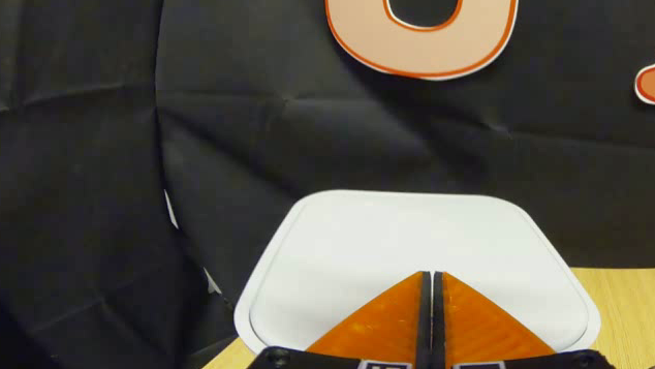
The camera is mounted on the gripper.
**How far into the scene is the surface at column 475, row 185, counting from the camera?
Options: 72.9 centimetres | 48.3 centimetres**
48.3 centimetres

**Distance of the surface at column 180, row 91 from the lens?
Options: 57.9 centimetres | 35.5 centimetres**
57.9 centimetres

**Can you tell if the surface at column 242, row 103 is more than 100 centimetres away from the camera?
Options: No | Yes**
No

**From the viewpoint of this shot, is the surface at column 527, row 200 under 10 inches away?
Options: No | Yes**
No

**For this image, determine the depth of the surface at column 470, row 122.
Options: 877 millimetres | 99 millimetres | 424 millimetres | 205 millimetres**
424 millimetres

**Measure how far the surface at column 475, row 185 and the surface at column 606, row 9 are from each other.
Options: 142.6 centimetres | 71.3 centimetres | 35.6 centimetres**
35.6 centimetres

